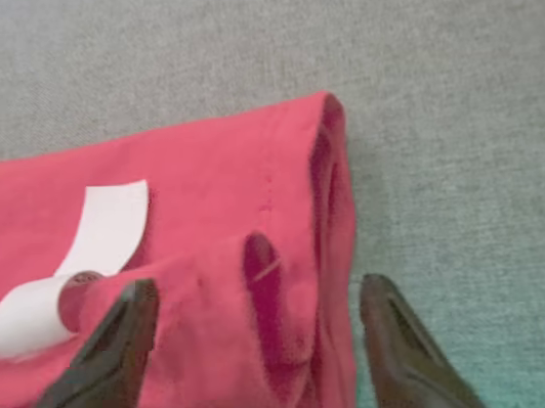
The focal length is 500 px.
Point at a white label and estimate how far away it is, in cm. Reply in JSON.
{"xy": [85, 253], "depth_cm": 14.4}
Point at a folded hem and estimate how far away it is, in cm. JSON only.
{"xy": [302, 253], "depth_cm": 11.4}
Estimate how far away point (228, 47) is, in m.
0.182
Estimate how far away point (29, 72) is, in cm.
22.3
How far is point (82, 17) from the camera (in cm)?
23.1
